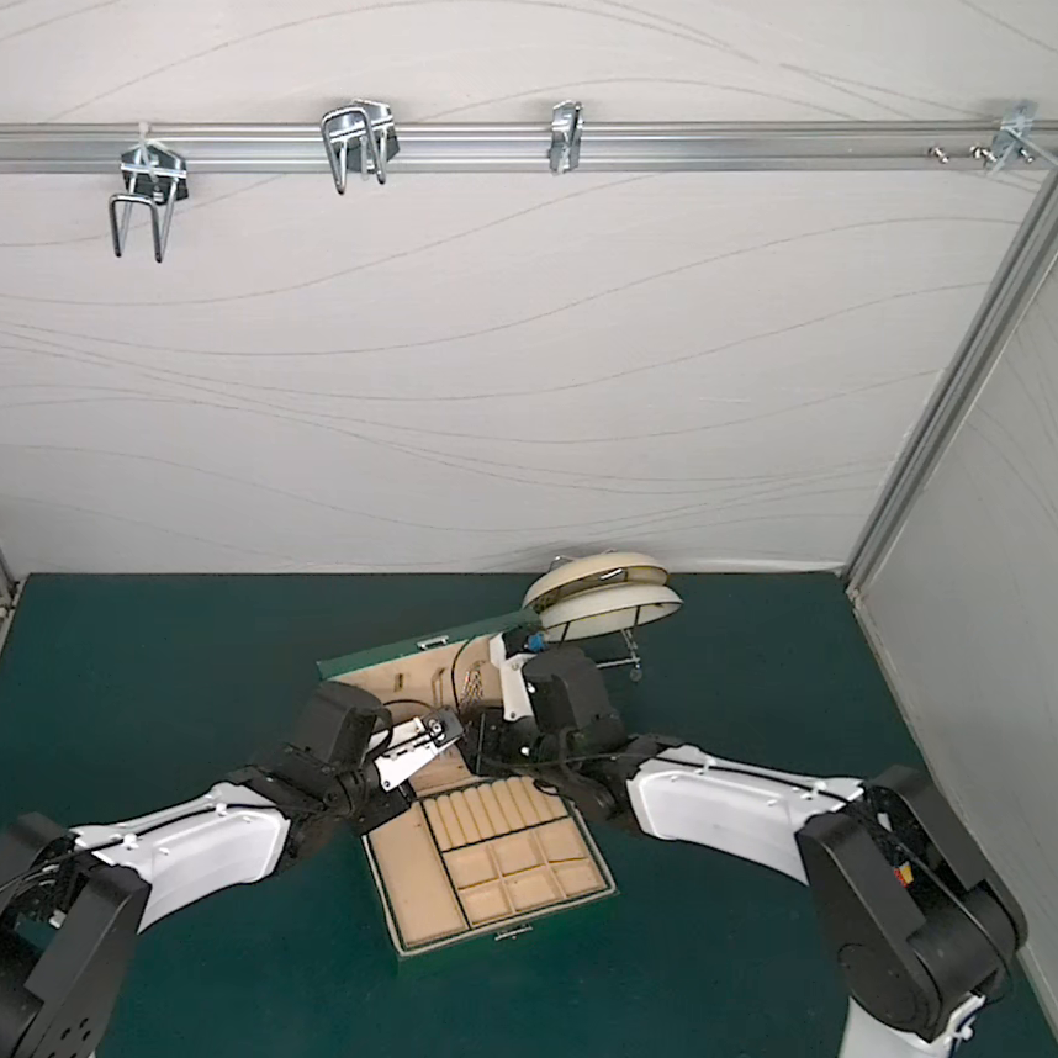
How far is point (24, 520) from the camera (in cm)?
118.3
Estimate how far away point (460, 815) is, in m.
0.946
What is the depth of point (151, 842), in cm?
55.0
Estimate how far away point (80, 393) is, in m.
1.041
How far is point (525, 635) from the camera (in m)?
0.869
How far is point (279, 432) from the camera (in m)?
1.087
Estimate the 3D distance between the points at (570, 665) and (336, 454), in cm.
48.7
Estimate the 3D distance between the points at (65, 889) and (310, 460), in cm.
71.7
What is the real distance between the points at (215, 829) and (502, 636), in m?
0.390
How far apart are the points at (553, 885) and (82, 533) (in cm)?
75.6
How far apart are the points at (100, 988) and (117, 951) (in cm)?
2.2
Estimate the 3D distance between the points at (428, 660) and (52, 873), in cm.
45.6
